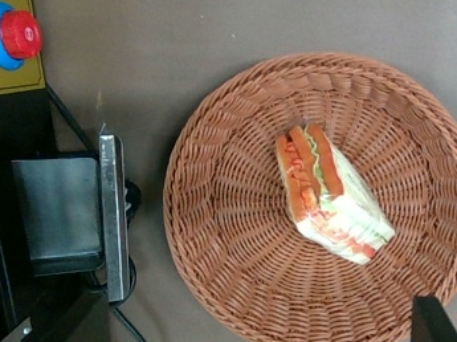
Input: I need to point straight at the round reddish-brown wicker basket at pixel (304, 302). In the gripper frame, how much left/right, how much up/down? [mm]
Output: 15 mm to the right / 175 mm down
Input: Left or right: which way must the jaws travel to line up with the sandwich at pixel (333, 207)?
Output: right
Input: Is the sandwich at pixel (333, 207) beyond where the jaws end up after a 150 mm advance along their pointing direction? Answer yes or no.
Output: yes
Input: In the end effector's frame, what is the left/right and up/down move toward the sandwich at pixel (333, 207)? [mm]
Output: 37 mm to the right / 39 mm down
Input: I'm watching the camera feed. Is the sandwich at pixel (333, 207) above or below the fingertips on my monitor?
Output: above
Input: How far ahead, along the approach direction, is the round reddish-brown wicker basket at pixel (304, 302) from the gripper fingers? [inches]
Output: 13.4 in
